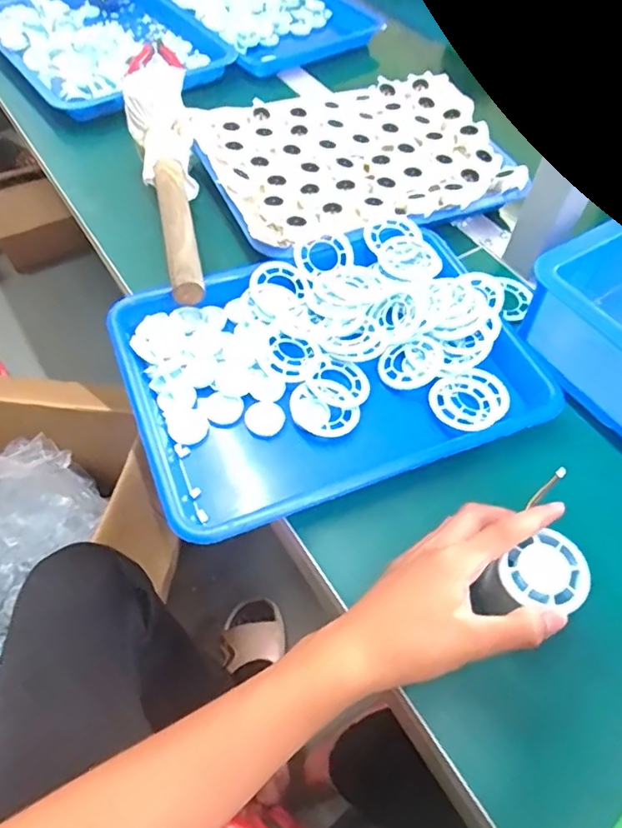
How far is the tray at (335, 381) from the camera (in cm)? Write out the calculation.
Endpoints: (133, 418), (514, 292)
True size ≈ 34.9 cm
Size in the image = √((514 - 133)² + (418 - 292)²) = 401 px
Focal length ≈ 580 px
Distance from the camera = focal length · true size / size in the image = 580 · 34.9 / 401 = 50.5 cm
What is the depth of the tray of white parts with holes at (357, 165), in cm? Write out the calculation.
Endpoints: (234, 215), (526, 167)
True size ≈ 33.7 cm
Size in the image = √((526 - 234)² + (215 - 167)²) = 296 px
Distance from the camera = focal length · true size / size in the image = 580 · 33.7 / 296 = 66.0 cm
